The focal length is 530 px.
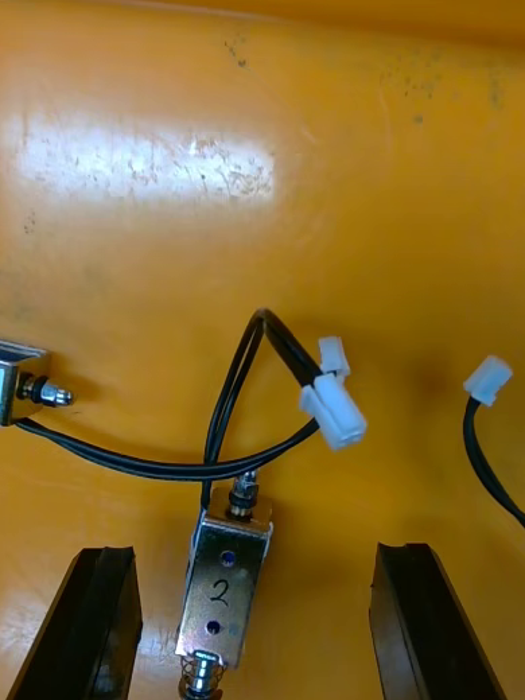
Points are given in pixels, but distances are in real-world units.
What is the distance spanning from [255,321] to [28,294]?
51 mm

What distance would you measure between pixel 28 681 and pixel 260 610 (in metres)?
0.061

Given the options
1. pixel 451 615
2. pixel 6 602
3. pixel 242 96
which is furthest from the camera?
pixel 6 602

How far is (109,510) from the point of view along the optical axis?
0.124 metres

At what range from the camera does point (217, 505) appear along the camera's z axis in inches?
4.55

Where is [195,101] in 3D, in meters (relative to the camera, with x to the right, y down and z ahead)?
(-0.014, -0.052, 0.107)

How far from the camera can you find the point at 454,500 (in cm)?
11.7

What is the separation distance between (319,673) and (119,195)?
0.386 feet

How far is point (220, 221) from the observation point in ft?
0.364

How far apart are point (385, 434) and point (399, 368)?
15 mm

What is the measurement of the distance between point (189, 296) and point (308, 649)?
3.36 inches

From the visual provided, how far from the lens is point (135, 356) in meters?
0.117

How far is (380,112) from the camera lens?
104 mm

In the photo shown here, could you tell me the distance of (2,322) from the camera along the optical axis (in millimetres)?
119

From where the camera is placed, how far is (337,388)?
0.100m

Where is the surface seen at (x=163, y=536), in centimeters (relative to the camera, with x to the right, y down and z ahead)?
(-2.3, 4.3, 12.4)

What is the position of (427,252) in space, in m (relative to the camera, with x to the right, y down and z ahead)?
(0.034, -0.020, 0.109)

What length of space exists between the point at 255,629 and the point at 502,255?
3.94 inches

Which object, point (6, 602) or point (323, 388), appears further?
point (6, 602)

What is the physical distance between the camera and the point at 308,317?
11.3 centimetres

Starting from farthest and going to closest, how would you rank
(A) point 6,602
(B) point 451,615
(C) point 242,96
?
1. (A) point 6,602
2. (C) point 242,96
3. (B) point 451,615

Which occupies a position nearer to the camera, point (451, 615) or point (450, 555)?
point (451, 615)
